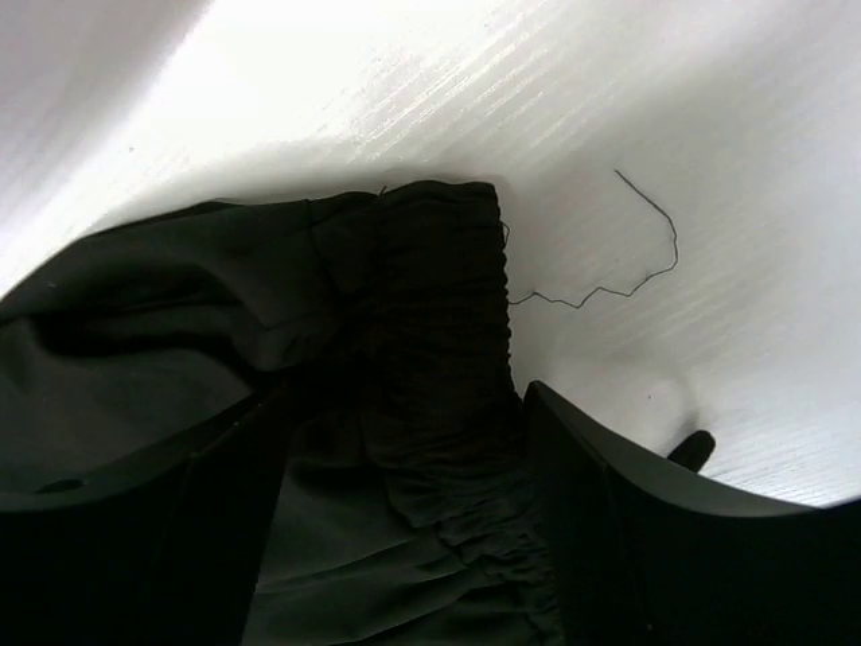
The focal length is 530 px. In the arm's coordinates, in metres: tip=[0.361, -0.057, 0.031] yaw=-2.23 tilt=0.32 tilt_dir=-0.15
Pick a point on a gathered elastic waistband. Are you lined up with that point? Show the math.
Gathered elastic waistband: at (431, 296)
Where the gripper would land: (409, 388)
Offset right in the image ≈ 0.006 m
Offset up in the image ≈ 0.027 m
Image right, in the arm's axes = (cos(yaw), sin(yaw)) = (cos(-2.23), sin(-2.23)) = (-0.612, -0.790)
Image up, in the arm's axes = (-sin(yaw), cos(yaw)) = (0.790, -0.612)
Move = offset right × image right + offset up × image up = 0.006 × (-0.612, -0.790) + 0.027 × (0.790, -0.612) = (0.018, -0.021) m
Goal = tip + move = (0.361, -0.057) + (0.018, -0.021) = (0.379, -0.078) m
Distance to move = √(0.018² + (-0.021)²) = 0.028 m
Lined up (within 0.02 m)? 0.028 ≥ 0.02, so no
